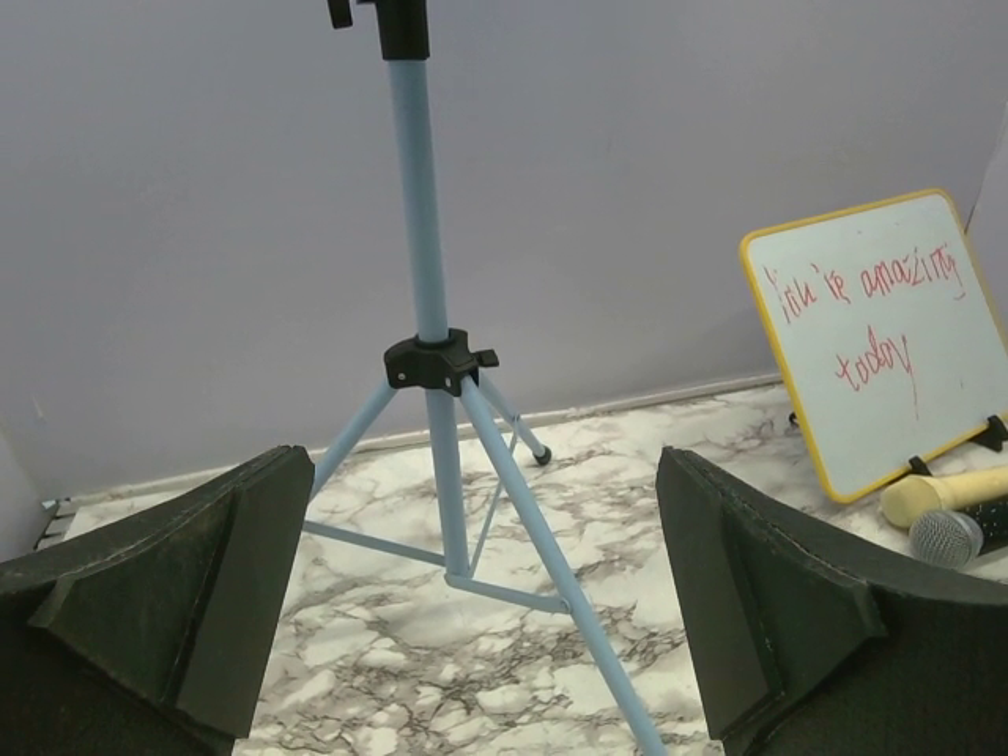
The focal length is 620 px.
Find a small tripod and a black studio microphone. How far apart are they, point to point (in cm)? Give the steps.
Small tripod: at (435, 361), depth ~ 38.1 cm
Black studio microphone: at (950, 539), depth ~ 52.0 cm
Offset in the image plane ~ 44.6 cm
Depth offset = 52.0 - 38.1 = 13.9 cm
Total distance = sqrt(offset in the image plane**2 + depth offset**2) = sqrt(44.6**2 + 13.9**2) = 46.7 cm
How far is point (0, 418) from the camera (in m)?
0.630
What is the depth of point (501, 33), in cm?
56.5
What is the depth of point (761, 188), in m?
0.715
